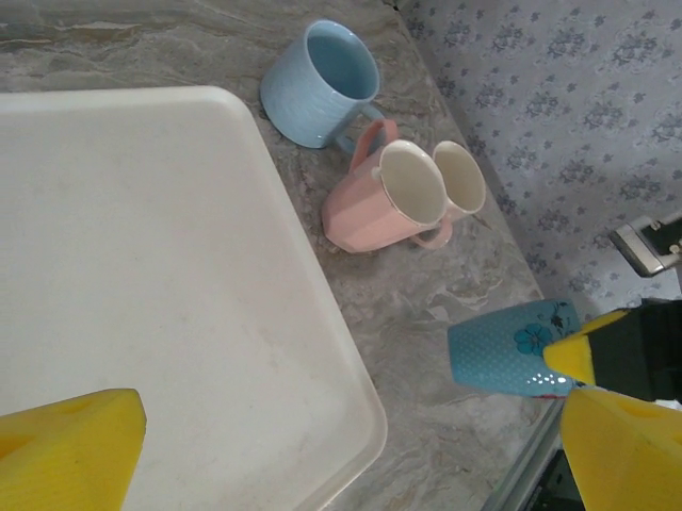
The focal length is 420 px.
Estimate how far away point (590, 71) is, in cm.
57.9
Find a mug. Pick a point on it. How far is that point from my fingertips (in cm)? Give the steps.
Where the fingertips would meet: pixel (352, 413), depth ≈ 9.3 cm
Mug: pixel (389, 199), depth ≈ 34.6 cm
Ahead = object depth − fingertip depth = 34.6 − 9.3 = 25.3 cm
Right of the fingertips ≈ 3.4 cm
Down from the fingertips ≈ -8.2 cm
Distance = √(ahead² + right² + down²) = √(25.3² + 3.4² + (-8.2)²) = 26.8 cm
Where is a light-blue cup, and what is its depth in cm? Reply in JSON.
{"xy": [323, 82], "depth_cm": 38.1}
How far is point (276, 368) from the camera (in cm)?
36.1
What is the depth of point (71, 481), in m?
0.071
